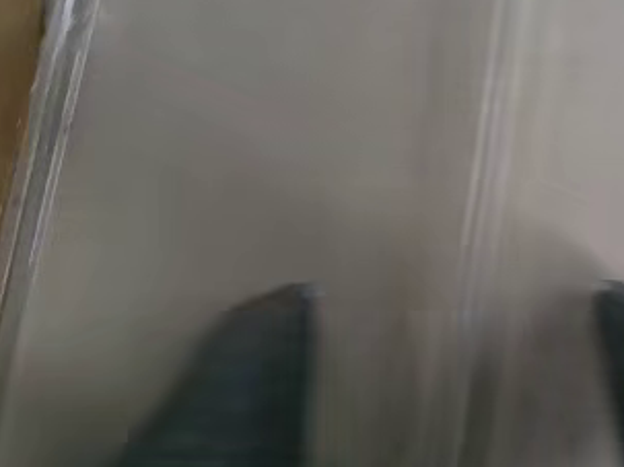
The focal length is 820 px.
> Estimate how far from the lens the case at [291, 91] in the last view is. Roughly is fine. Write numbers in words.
one hundred twelve millimetres
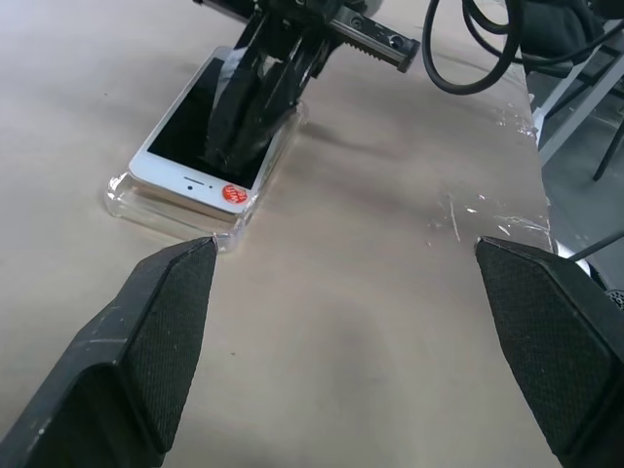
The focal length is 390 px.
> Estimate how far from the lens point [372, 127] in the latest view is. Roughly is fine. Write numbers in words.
two hundred forty millimetres
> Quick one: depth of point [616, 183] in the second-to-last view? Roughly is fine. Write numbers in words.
one hundred four millimetres
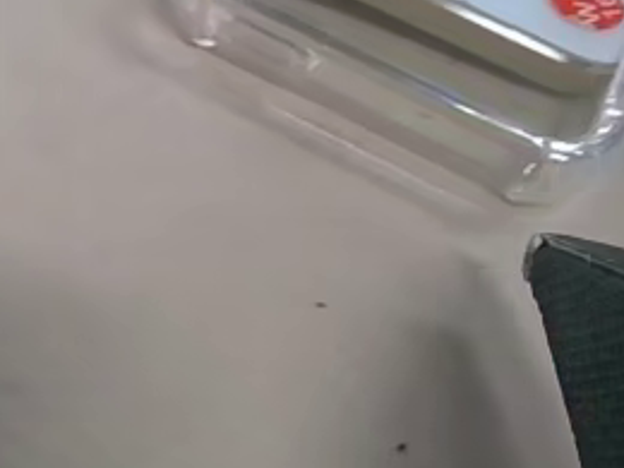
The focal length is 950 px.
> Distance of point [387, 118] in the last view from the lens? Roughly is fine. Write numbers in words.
one hundred twenty-six millimetres
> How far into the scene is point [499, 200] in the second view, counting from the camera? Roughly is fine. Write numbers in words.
two hundred twenty millimetres
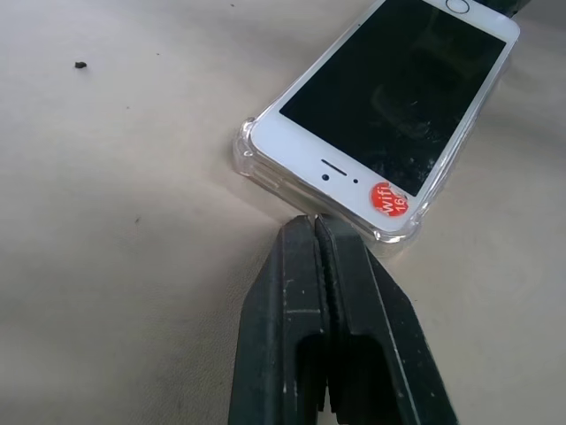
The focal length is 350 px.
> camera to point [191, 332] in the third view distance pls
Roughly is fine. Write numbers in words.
one hundred eight millimetres
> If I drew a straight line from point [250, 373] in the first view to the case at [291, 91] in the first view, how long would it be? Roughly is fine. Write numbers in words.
forty-three millimetres
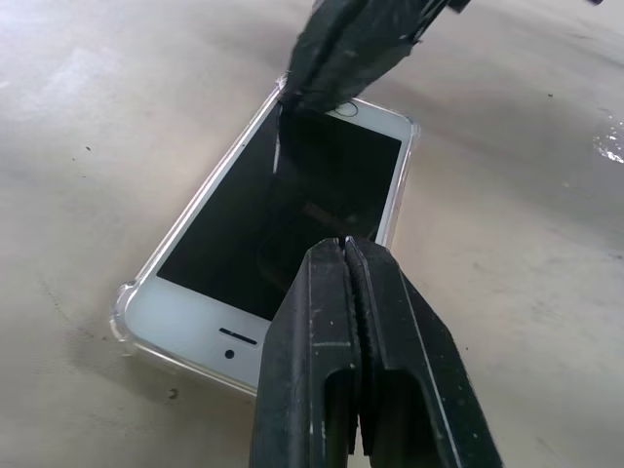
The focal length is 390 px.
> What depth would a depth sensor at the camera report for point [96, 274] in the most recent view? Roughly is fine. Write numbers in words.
ninety-eight millimetres
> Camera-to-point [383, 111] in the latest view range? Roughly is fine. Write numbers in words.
one hundred fifty-two millimetres
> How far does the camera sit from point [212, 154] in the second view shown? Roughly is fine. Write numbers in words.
one hundred seventy-four millimetres
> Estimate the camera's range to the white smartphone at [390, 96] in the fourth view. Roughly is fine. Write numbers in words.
one hundred twenty millimetres
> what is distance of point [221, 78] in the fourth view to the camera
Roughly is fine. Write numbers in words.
one hundred twenty-five millimetres
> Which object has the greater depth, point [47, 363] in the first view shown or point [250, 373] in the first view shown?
point [47, 363] in the first view shown
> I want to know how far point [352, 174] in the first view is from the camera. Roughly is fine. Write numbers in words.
one hundred eight millimetres
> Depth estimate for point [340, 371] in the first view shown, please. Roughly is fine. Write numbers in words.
ninety-nine millimetres
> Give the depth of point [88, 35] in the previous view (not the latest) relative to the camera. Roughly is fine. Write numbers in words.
one hundred twenty-five millimetres
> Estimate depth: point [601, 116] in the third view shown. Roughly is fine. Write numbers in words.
one hundred twenty-five millimetres
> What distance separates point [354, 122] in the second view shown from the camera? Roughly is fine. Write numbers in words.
two hundred thirty-nine millimetres
